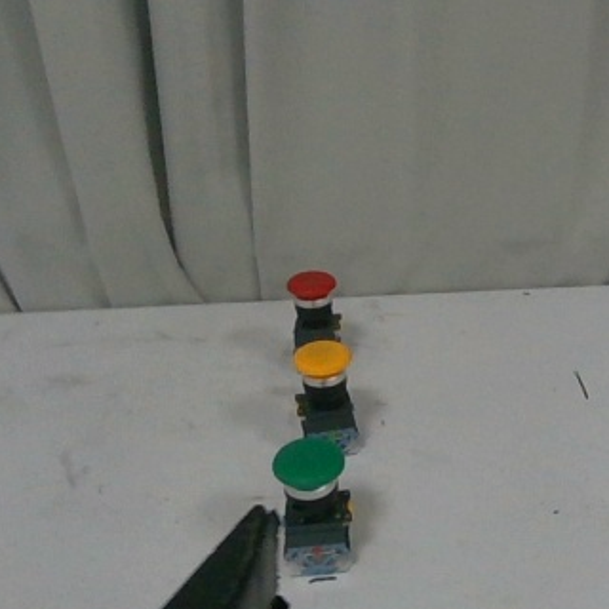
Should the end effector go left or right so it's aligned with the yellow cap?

Left

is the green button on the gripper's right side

No

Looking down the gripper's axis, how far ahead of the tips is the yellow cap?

~339 mm

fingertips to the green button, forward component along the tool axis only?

~235 mm

